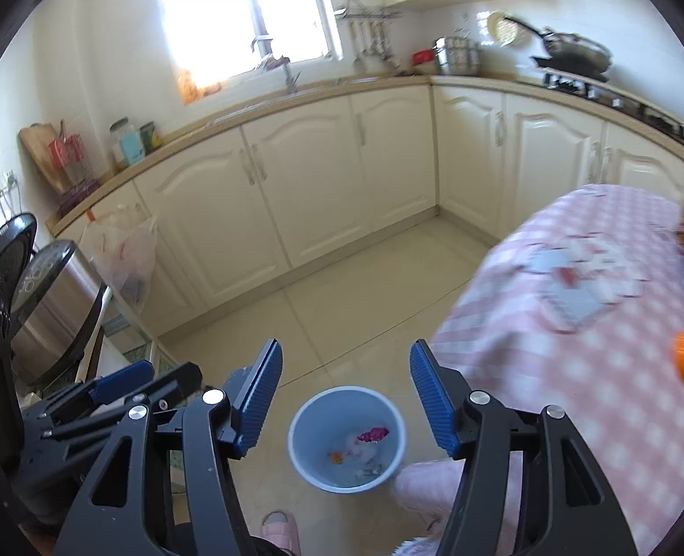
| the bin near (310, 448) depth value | 0.598 m |
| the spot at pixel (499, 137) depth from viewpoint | 0.839 m |
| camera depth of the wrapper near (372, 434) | 0.671 m |
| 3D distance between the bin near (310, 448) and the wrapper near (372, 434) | 0.181 m |
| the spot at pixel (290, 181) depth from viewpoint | 1.001 m |
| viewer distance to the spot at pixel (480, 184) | 1.076 m |
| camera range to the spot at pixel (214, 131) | 0.761 m |
